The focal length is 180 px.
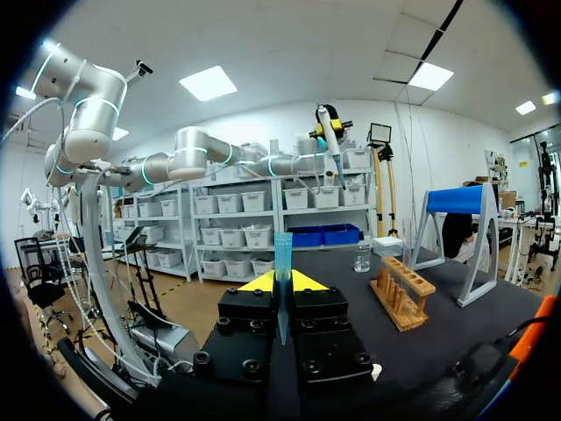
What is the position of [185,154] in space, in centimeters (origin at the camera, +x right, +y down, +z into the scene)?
(-33.1, -16.7, 54.2)

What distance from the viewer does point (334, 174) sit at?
1902 millimetres

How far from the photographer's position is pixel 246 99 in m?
2.468

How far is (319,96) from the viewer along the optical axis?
97.49 inches

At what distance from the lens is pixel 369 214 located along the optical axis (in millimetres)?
2403

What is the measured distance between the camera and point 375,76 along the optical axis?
5.958ft

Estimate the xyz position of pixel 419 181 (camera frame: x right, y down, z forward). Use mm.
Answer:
(2138, -370, 2338)

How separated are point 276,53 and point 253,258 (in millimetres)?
2544

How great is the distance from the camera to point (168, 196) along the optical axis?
2.831 meters

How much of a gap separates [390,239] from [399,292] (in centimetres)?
49.6

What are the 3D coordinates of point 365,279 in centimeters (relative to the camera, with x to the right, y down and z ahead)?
(26.5, 24.2, 52.3)

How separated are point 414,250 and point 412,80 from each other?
2.575 meters

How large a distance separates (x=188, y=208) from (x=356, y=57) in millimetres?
3133

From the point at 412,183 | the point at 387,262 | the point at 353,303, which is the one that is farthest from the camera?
the point at 412,183

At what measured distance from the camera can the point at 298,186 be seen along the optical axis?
2529 millimetres

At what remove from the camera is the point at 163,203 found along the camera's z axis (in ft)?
7.697

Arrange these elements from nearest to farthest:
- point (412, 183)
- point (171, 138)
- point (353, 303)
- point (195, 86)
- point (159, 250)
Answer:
1. point (353, 303)
2. point (195, 86)
3. point (412, 183)
4. point (159, 250)
5. point (171, 138)

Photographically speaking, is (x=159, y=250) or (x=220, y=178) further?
(x=159, y=250)

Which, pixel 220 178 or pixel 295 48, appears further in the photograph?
pixel 220 178

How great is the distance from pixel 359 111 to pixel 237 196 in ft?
7.383

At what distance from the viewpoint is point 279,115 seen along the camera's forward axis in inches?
105.52

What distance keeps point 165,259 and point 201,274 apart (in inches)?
30.45
